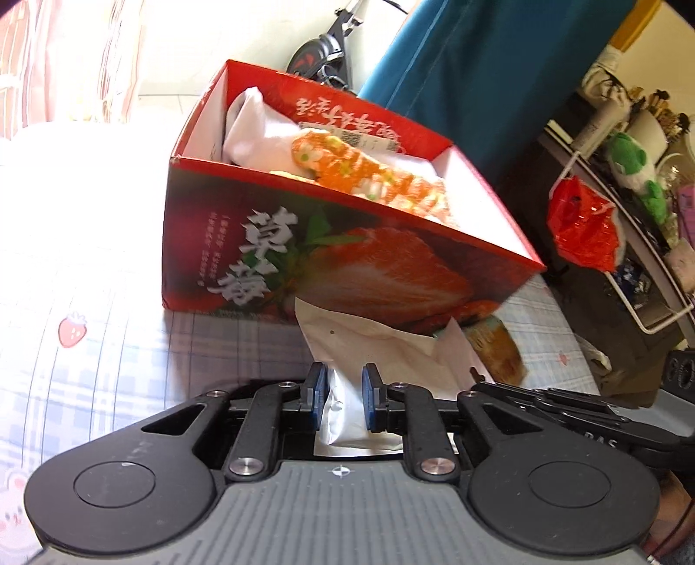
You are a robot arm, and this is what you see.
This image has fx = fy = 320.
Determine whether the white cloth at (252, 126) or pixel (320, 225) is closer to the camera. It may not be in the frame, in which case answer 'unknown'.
Pixel (320, 225).
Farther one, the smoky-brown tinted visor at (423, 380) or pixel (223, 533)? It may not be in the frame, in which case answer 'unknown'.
unknown
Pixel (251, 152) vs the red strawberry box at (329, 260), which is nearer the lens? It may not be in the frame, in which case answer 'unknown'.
The red strawberry box at (329, 260).
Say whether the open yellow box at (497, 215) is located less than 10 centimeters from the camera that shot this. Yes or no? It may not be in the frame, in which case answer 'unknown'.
unknown
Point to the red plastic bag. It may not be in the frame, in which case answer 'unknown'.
(582, 226)
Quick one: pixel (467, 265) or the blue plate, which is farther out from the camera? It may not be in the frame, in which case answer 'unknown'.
unknown
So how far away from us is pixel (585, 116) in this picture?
44.5 centimeters.
